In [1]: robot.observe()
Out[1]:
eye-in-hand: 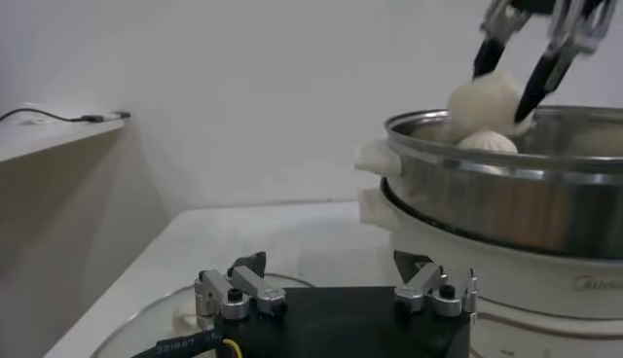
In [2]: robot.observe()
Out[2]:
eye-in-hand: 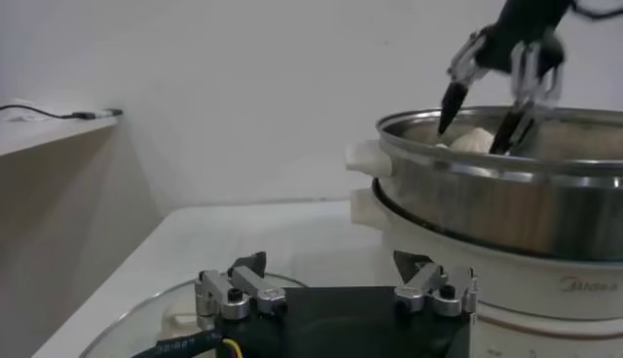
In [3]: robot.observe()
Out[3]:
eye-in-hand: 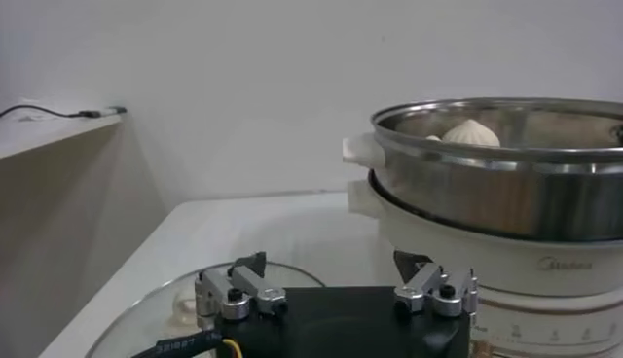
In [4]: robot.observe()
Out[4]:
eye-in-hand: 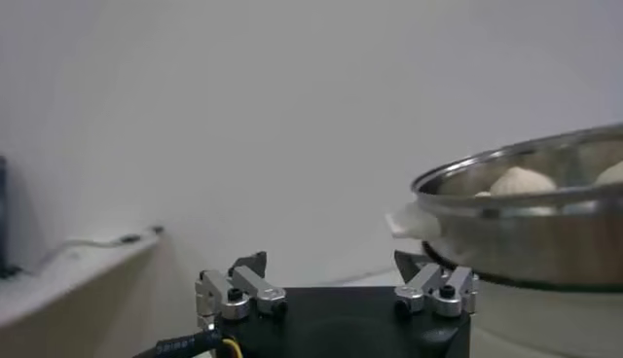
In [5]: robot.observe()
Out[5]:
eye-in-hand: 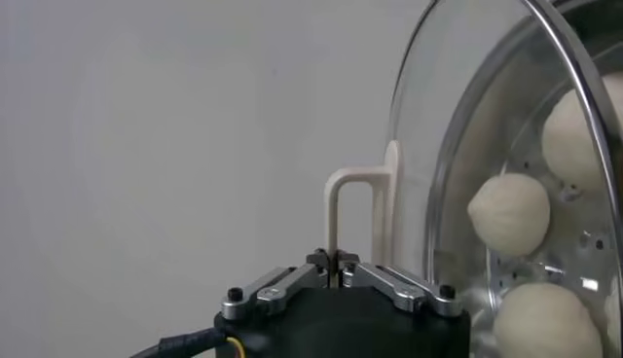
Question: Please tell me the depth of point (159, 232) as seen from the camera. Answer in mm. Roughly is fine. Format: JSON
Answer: {"answer_mm": 579}

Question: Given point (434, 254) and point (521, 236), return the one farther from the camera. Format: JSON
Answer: {"answer": "point (434, 254)"}

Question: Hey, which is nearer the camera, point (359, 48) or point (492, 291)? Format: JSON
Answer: {"answer": "point (492, 291)"}

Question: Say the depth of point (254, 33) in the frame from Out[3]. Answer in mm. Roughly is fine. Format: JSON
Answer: {"answer_mm": 624}

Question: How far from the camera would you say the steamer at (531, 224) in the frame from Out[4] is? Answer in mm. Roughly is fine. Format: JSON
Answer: {"answer_mm": 225}

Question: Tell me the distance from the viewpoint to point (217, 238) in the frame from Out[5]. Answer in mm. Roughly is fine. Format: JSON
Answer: {"answer_mm": 577}

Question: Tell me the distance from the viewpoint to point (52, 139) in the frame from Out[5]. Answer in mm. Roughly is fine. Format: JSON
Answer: {"answer_mm": 566}

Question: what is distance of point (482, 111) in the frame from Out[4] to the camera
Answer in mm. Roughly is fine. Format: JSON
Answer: {"answer_mm": 640}

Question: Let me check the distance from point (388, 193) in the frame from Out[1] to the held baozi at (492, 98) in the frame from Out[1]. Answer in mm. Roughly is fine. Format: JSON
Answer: {"answer_mm": 134}

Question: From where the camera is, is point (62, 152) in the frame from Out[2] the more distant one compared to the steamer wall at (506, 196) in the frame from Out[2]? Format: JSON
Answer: {"answer": true}

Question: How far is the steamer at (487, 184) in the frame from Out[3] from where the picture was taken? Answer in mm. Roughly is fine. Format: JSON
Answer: {"answer_mm": 248}

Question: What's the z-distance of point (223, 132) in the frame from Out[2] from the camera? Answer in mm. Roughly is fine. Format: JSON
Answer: {"answer_mm": 672}

